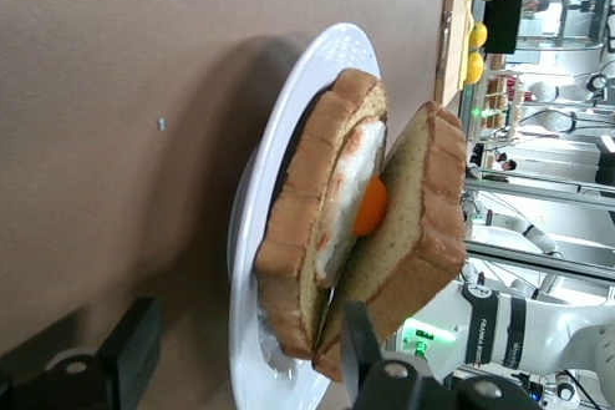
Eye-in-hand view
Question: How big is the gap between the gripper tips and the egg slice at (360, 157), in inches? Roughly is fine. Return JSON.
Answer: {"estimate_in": 4}

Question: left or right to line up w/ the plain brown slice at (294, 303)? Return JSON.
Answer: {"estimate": "right"}

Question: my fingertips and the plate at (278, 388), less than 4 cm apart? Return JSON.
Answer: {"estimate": false}

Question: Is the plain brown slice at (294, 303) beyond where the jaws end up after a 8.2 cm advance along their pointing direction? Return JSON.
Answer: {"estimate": false}

